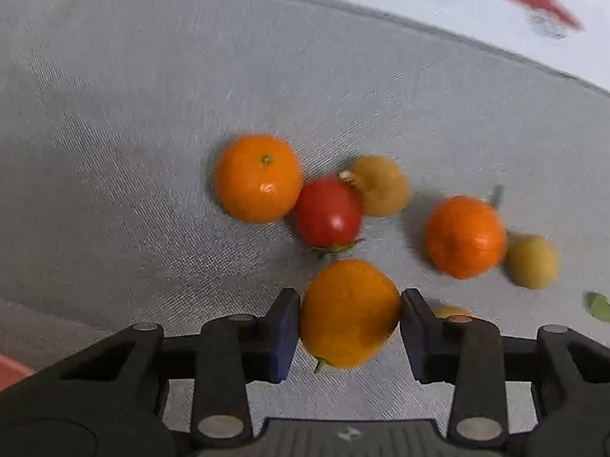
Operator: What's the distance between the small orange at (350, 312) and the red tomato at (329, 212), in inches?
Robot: 2.6
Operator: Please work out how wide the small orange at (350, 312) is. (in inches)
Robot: 1.3
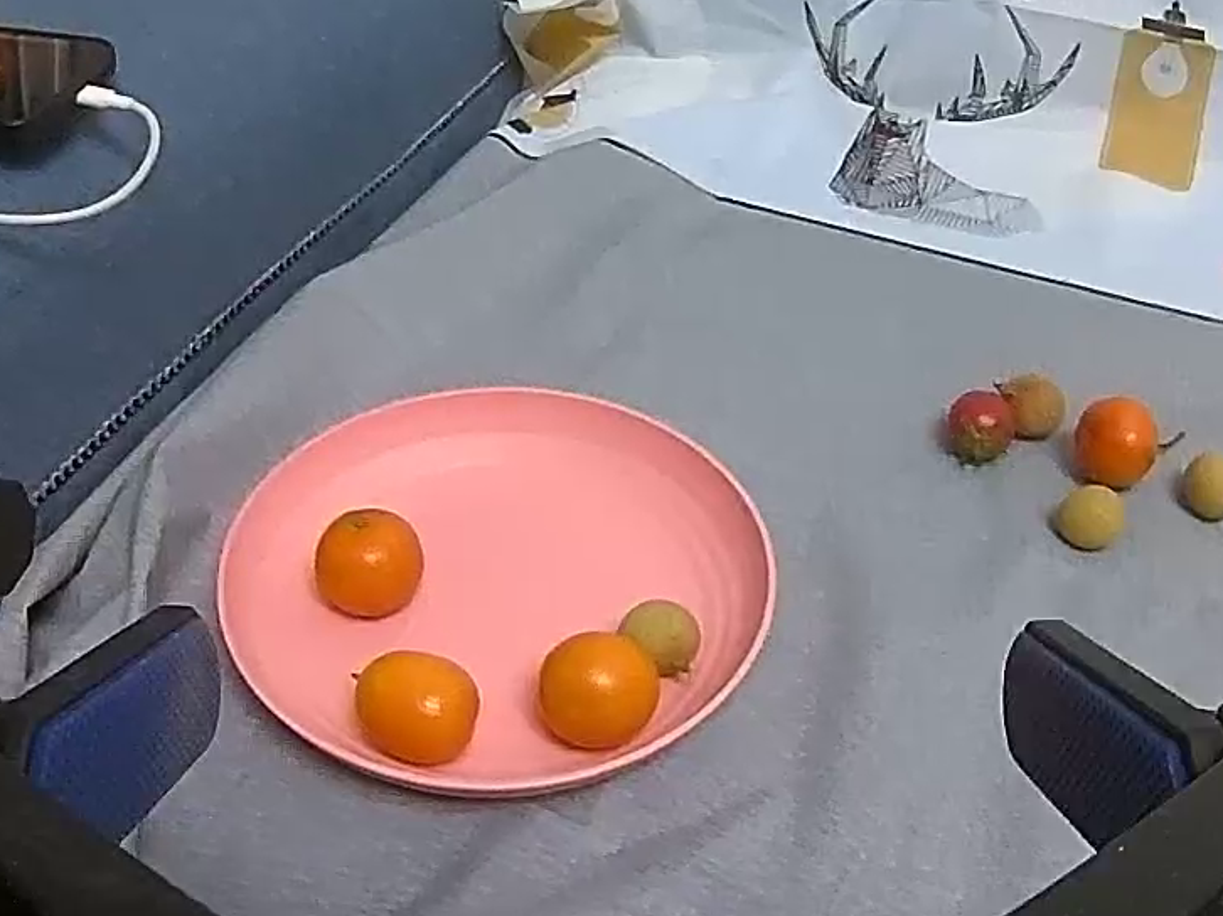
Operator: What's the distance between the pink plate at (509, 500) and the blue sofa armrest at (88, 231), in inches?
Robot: 7.8
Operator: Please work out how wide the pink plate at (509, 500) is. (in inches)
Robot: 7.9
